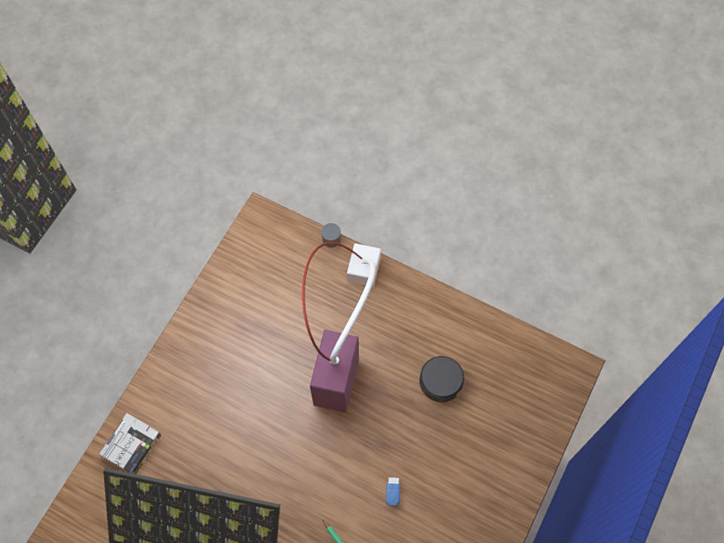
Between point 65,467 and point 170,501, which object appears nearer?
point 170,501

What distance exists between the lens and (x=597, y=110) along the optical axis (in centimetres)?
301.9

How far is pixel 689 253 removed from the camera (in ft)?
9.259

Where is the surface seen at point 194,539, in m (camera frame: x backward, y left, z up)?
(-1.661, 0.295, -0.471)

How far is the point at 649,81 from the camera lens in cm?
306.2

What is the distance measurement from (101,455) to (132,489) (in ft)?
0.590

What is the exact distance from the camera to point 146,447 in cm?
176.2

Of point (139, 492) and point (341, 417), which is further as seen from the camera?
point (341, 417)

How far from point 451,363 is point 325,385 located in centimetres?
26.8

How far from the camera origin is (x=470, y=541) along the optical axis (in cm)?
171.8

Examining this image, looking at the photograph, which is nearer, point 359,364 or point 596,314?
point 359,364

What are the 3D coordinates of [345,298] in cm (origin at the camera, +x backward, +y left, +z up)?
(-190.6, 3.3, -5.4)

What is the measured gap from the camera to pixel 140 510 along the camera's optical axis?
5.386 feet

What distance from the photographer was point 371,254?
1892 mm

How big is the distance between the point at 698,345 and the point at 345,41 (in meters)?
1.966

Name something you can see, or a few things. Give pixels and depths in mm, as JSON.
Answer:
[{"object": "plug", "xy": [393, 492], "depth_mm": 1739}, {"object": "cylinder", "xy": [331, 234], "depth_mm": 1922}]

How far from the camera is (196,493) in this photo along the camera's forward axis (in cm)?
159.2

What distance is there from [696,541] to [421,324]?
1.151 meters
